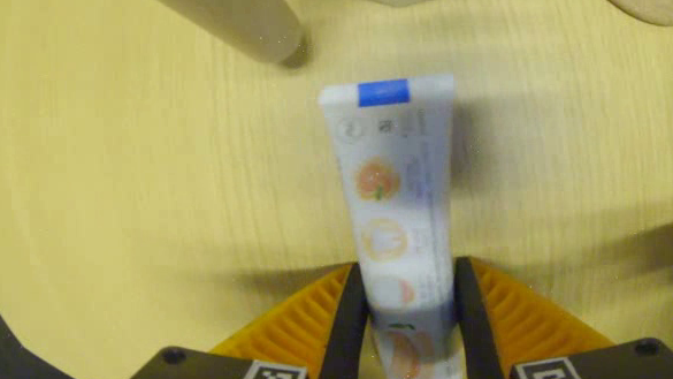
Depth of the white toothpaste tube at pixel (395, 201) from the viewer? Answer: 10.7 centimeters
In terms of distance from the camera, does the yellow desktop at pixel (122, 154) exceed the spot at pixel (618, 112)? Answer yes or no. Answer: yes
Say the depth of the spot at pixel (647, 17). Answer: 10.5 centimeters
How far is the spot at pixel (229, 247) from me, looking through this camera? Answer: 16.4 centimeters
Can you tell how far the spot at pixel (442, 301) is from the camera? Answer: 11.8 centimeters
